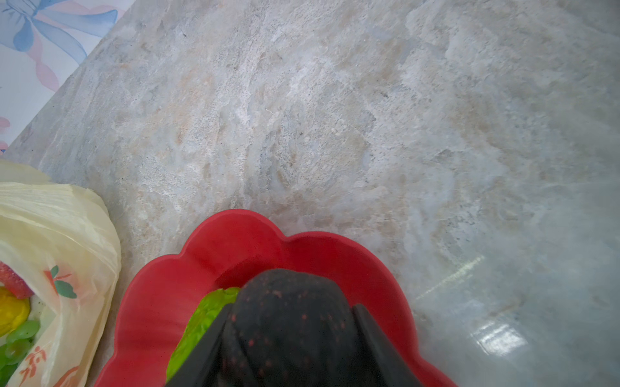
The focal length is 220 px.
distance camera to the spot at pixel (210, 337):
2.8 inches
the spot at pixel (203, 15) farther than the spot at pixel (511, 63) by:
5.3 inches
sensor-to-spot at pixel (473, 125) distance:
6.4 inches
